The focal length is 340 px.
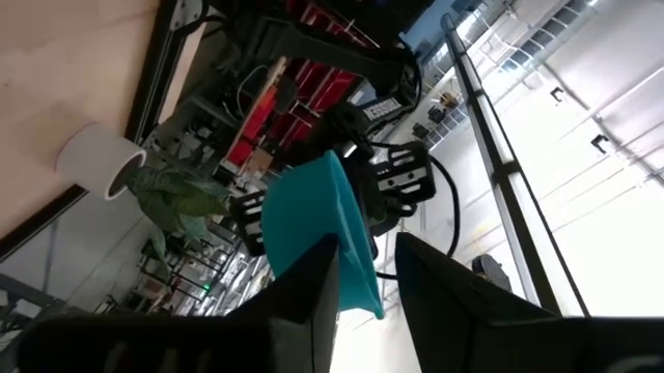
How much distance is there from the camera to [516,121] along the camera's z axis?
142.07 inches

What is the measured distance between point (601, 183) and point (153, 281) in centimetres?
635.6

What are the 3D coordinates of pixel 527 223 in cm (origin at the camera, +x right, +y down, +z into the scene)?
(96.2, 17.6, 165.2)

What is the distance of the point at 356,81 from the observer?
14.546 feet

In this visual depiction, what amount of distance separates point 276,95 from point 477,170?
230.6 cm

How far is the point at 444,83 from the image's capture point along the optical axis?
15.120ft

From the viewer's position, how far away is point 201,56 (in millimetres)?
3240

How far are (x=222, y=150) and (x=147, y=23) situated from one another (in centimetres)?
354.7

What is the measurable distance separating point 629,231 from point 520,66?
7.683ft

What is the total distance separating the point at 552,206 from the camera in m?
2.698

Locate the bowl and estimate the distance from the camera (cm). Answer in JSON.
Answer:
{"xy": [309, 224], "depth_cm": 11.9}

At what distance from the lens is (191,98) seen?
3585mm

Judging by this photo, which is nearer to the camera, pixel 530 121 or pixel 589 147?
pixel 589 147

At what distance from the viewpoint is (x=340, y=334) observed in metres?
4.317

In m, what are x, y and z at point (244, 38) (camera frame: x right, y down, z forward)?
(-0.120, -0.200, 0.446)

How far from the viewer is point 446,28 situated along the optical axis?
449.3 cm

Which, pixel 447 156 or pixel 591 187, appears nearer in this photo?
pixel 591 187

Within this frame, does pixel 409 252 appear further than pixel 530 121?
No
